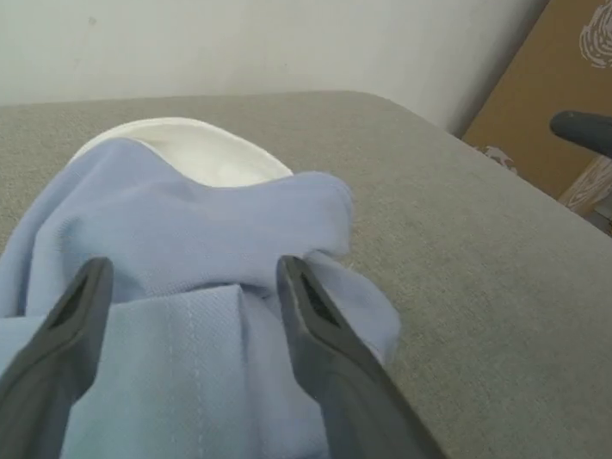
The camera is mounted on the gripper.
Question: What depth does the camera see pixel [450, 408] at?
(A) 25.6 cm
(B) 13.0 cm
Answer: A

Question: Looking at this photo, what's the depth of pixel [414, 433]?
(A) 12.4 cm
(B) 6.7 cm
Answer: B

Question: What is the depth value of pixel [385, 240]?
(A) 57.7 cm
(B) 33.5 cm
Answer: B

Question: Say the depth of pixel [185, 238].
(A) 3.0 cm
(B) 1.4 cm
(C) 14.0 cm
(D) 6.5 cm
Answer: C

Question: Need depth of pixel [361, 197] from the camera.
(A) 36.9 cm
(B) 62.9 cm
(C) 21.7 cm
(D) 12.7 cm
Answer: A

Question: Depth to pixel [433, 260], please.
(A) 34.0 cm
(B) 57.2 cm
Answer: A

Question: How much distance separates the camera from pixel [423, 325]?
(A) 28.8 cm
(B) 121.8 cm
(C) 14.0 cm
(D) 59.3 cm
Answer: A

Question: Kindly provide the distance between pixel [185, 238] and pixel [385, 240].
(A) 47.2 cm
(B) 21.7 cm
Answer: B

